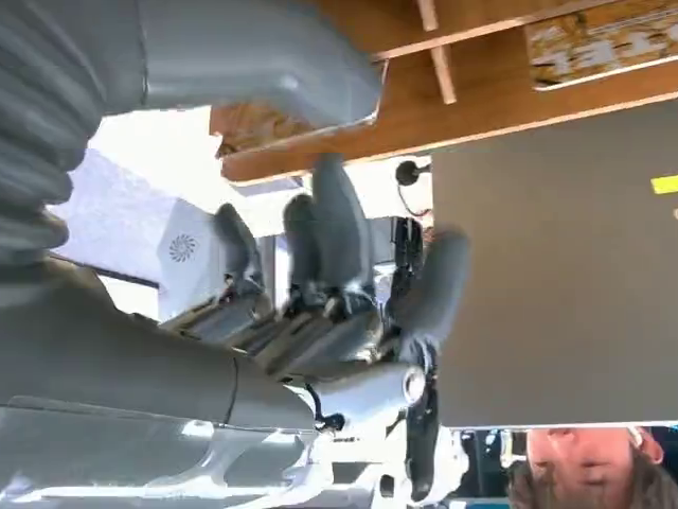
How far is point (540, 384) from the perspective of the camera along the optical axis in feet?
0.785

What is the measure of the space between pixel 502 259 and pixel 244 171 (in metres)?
0.174

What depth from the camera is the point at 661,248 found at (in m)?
0.249

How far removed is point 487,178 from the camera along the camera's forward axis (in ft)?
1.016

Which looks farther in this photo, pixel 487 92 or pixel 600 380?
pixel 600 380

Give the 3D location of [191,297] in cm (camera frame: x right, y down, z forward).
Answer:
(-46.2, 13.6, 149.1)

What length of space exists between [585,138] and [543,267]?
4.02 inches

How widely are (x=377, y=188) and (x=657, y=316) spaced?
34.1 centimetres

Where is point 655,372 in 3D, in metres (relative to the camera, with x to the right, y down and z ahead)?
(0.165, 0.062, 0.223)

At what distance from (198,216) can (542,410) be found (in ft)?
4.921

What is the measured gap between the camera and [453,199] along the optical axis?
1.023 ft

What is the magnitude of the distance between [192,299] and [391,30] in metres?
1.441

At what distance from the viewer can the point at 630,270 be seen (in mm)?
250

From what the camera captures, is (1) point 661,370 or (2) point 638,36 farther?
(1) point 661,370

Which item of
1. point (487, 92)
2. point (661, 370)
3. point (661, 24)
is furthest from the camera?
point (661, 370)

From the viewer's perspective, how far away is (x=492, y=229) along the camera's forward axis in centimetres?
29.2

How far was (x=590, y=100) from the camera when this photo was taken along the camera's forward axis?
0.138m

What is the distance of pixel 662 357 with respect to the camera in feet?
0.737

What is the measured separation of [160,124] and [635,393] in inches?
15.67

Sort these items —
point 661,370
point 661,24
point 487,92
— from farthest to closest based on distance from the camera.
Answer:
point 661,370 → point 487,92 → point 661,24

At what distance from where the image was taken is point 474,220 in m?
0.299

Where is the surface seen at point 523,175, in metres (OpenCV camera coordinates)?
(0.126, -0.054, 0.301)

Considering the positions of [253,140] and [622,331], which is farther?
[622,331]
